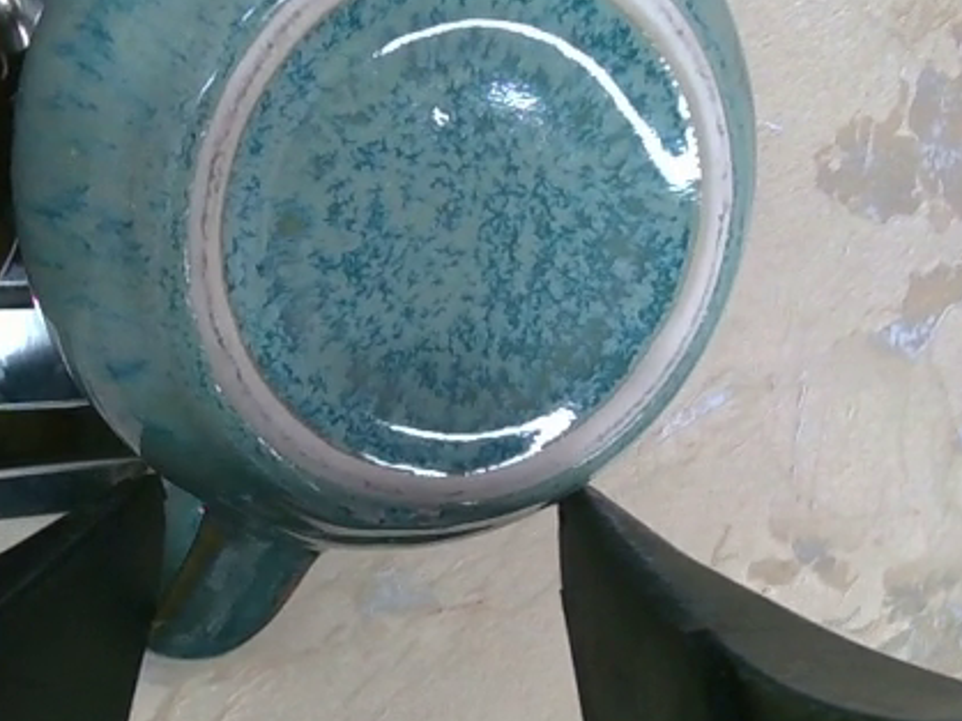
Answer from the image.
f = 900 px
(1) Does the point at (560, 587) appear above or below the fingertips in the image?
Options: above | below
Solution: below
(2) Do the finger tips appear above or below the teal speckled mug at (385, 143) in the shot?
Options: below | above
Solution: below
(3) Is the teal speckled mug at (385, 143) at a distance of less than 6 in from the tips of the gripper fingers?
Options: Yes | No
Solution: Yes
